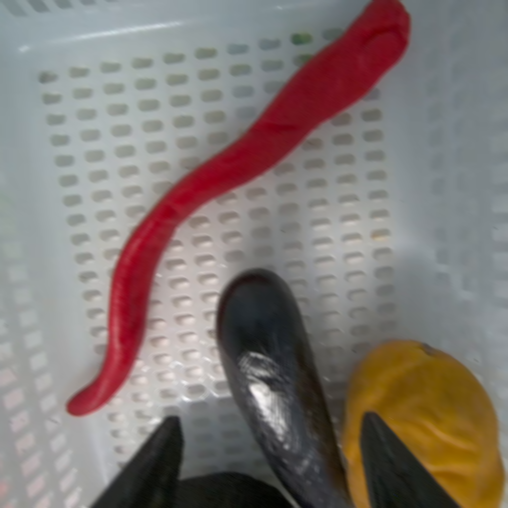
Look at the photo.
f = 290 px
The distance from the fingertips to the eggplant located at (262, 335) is 0.031 m.
